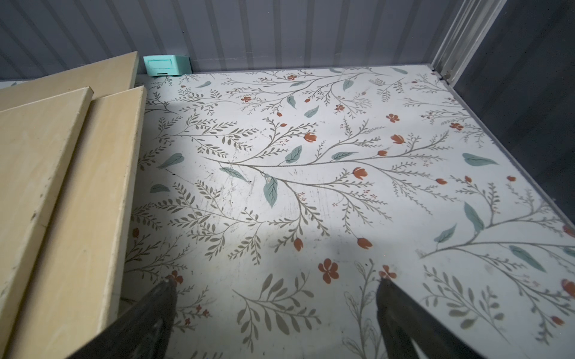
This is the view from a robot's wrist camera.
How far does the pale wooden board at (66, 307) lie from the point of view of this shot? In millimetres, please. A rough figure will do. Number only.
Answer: 108
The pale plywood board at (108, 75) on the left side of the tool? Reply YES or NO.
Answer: YES
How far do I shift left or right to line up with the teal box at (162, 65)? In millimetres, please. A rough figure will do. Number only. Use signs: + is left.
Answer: +211
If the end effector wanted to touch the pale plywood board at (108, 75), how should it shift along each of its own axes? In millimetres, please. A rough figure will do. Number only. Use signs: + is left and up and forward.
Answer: [+244, +80, +252]
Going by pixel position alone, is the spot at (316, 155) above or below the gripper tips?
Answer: above
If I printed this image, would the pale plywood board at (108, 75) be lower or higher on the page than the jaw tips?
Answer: higher
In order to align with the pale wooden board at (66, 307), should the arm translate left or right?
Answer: left
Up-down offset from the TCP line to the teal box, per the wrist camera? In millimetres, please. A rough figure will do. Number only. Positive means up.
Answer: +93
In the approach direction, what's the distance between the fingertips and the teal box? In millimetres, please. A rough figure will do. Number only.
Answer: 342
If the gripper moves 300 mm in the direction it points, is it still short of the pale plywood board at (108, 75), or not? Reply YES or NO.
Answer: NO
